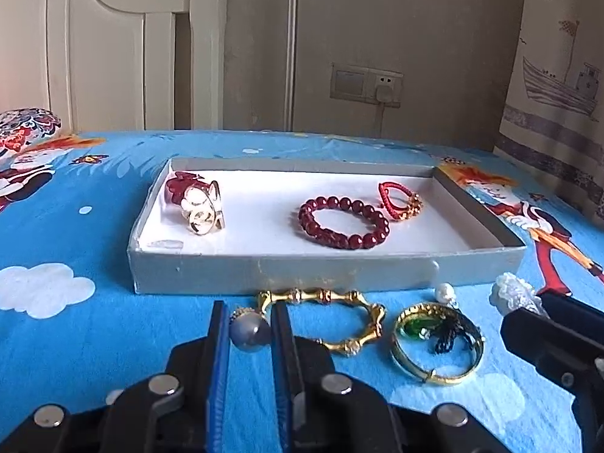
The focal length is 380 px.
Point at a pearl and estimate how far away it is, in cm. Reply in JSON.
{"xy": [250, 332], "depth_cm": 12.3}
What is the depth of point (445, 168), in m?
0.480
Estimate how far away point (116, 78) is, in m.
0.886
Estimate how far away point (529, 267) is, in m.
0.267
